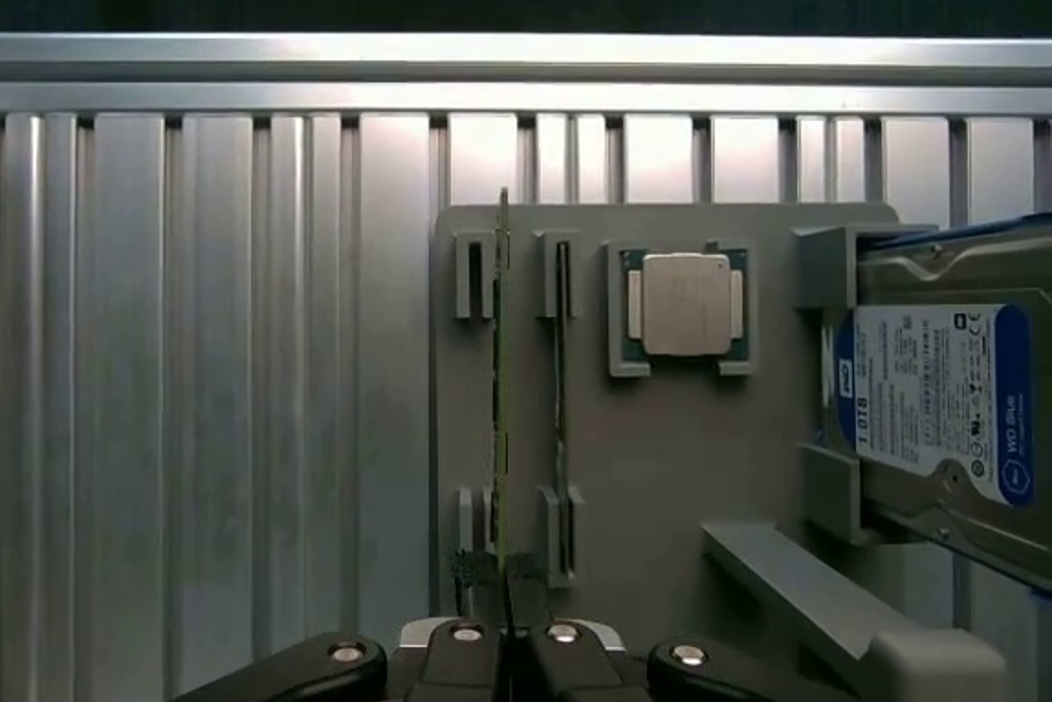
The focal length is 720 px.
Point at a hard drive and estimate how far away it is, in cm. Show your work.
Location: (939, 405)
Edges: (938, 233), (938, 541)
Size in the image = 541 - 233 = 308 px
True size ≈ 10.3 cm
Depth = focal length * true size / size in the image = 720 * 10.3 / 308 = 24.1 cm
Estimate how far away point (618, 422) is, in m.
0.315
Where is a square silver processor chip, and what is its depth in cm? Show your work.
Location: (688, 312)
Edges: (688, 253), (688, 354)
Size in the image = 354 - 253 = 101 px
True size ≈ 4.2 cm
Depth = focal length * true size / size in the image = 720 * 4.2 / 101 = 29.9 cm
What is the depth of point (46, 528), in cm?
31.8
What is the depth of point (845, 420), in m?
0.292
